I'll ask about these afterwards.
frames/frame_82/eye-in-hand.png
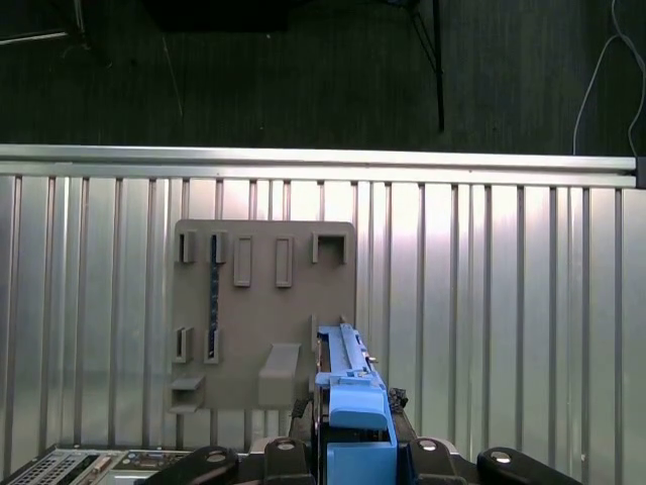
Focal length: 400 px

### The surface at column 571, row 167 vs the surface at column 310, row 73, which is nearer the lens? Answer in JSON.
{"estimate": "surface at column 571, row 167"}

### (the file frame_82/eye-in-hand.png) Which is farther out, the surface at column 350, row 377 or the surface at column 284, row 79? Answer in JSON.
{"estimate": "surface at column 284, row 79"}

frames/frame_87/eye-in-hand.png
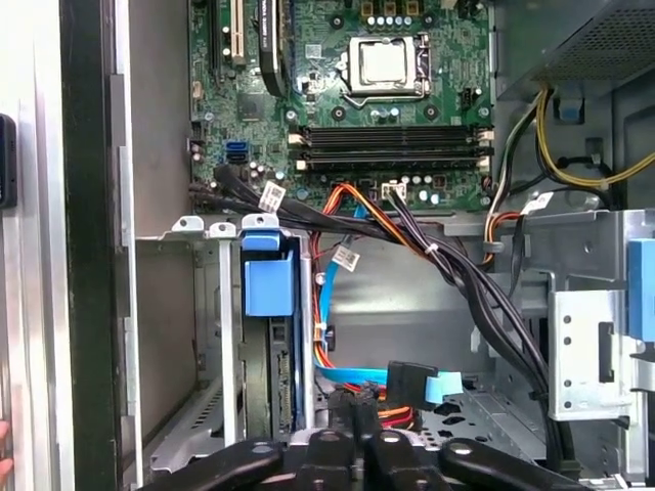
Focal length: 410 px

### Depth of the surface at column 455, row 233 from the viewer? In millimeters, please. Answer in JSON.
{"estimate_mm": 335}

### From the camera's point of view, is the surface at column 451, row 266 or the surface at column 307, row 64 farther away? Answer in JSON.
{"estimate": "surface at column 307, row 64"}

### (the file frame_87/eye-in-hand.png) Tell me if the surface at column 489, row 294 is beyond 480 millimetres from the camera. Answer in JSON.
{"estimate": false}

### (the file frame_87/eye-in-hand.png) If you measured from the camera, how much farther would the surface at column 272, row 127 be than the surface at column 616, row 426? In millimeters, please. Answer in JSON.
{"estimate_mm": 133}

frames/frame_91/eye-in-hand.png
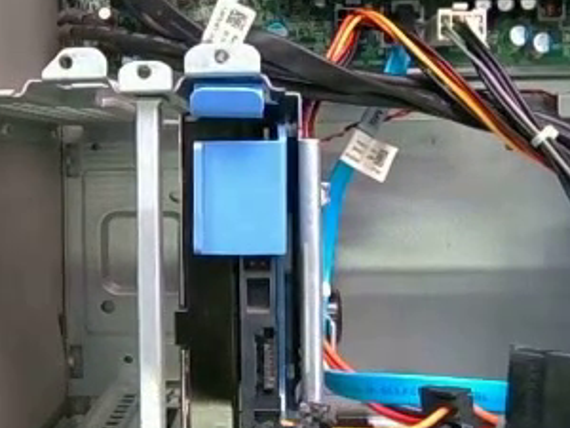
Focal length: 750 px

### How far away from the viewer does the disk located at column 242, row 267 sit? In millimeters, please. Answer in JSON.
{"estimate_mm": 177}

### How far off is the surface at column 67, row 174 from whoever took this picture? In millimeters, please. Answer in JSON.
{"estimate_mm": 321}

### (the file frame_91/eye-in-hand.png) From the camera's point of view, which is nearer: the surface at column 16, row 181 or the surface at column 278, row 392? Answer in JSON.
{"estimate": "surface at column 278, row 392"}

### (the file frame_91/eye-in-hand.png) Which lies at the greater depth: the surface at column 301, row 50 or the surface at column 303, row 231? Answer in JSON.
{"estimate": "surface at column 301, row 50"}

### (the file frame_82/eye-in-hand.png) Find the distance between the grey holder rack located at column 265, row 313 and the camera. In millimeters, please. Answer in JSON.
{"estimate_mm": 457}

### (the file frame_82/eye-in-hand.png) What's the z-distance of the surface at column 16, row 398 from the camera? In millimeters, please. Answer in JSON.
{"estimate_mm": 460}

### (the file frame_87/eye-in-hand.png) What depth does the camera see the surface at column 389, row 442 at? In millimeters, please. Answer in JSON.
{"estimate_mm": 111}

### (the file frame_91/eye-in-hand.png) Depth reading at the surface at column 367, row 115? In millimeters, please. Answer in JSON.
{"estimate_mm": 269}

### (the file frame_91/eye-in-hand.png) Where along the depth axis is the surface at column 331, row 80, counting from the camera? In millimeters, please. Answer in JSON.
{"estimate_mm": 244}

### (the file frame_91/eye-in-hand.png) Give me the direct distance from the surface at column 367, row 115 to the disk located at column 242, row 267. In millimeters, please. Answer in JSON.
{"estimate_mm": 112}

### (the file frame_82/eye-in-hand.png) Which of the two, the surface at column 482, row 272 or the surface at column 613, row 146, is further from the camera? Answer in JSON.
{"estimate": "surface at column 613, row 146"}

